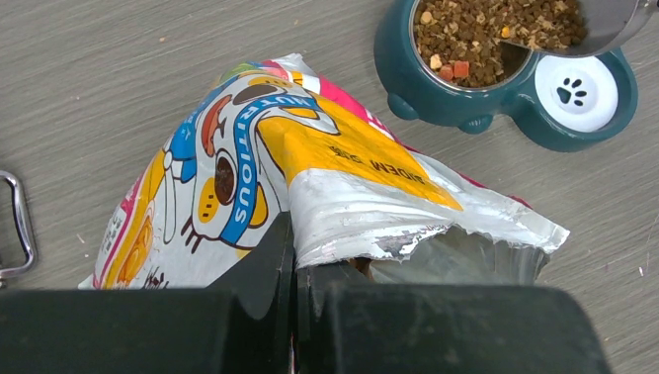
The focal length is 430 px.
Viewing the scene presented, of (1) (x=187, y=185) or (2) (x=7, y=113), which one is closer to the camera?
(1) (x=187, y=185)

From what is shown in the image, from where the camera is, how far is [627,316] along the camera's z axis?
0.44 m

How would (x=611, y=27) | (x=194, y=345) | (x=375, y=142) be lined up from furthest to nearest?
(x=611, y=27), (x=375, y=142), (x=194, y=345)

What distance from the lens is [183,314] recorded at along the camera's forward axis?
33mm

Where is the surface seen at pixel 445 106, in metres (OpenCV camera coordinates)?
(0.110, -0.078, 0.416)

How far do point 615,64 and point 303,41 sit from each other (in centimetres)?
32.0

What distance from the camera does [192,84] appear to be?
433 mm

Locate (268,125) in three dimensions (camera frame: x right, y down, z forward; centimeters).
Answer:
(-2.3, -2.3, 15.8)

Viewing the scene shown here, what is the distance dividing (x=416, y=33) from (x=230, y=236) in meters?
0.32

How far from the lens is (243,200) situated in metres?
0.16

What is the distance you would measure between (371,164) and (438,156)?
0.32 meters

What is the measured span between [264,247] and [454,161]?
37.0 centimetres

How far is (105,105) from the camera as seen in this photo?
0.42 meters

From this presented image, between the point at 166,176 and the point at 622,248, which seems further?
the point at 622,248

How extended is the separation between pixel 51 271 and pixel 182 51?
0.25 meters

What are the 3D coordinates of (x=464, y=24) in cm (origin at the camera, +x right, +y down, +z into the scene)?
(12.7, -15.4, 40.6)

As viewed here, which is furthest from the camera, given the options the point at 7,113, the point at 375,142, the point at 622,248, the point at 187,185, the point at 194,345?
the point at 622,248

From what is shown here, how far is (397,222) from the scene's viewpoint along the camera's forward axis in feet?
0.38

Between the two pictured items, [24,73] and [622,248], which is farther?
[622,248]

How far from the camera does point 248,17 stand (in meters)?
0.45

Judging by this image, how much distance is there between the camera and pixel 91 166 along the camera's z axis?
0.41m

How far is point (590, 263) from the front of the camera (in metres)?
0.44

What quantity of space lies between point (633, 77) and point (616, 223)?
148 mm
